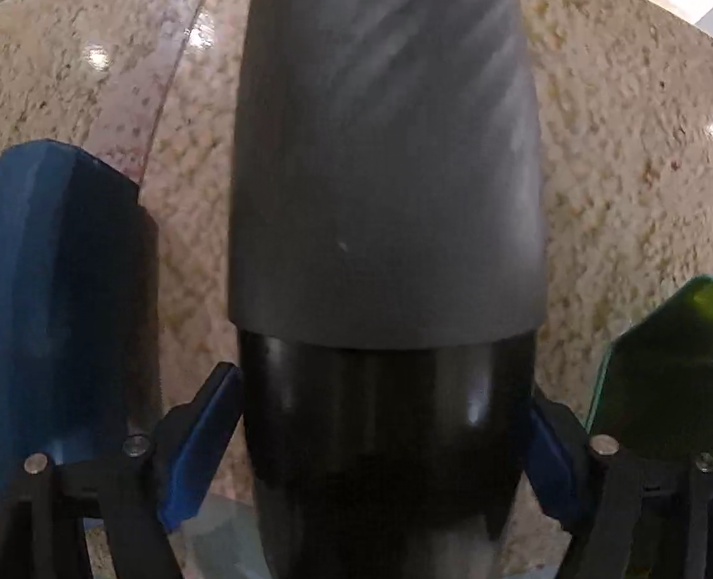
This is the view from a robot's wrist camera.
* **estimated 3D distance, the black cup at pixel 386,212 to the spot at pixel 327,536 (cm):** 7
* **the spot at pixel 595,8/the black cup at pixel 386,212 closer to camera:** black cup at pixel 386,212
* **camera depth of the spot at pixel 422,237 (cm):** 7
